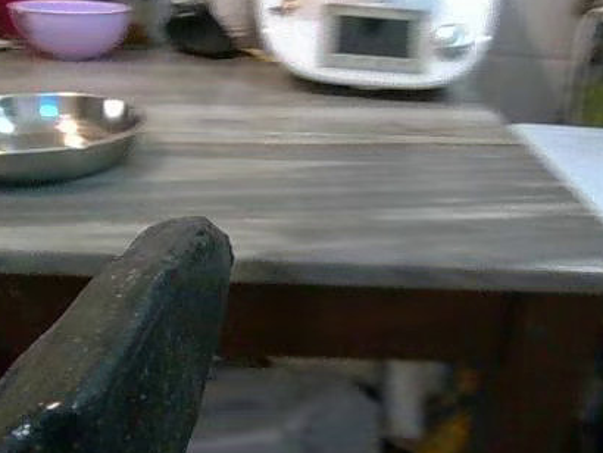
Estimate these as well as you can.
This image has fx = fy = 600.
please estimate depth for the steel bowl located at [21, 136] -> Maybe 471 millimetres.
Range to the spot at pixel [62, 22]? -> Roughly 755 millimetres from the viewpoint.
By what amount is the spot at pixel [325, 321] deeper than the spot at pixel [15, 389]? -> Just about 298 millimetres.
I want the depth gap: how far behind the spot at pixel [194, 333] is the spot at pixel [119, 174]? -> The spot at pixel [119, 174] sits 344 millimetres further back.
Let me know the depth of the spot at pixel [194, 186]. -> Depth: 420 millimetres.
